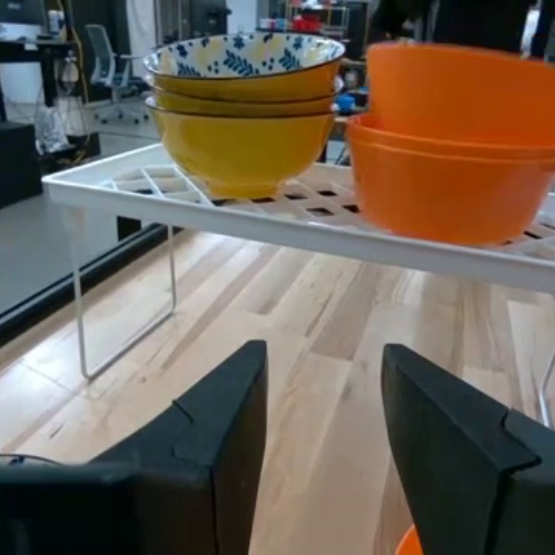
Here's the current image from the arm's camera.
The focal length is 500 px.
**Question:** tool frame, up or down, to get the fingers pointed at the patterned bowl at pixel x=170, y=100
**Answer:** up

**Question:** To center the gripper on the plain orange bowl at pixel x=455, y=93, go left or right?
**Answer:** right

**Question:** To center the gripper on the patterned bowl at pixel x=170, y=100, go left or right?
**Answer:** left

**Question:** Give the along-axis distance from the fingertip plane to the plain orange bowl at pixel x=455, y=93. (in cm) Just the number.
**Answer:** 14.6

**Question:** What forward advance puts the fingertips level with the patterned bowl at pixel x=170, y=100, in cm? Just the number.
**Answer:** 19.8

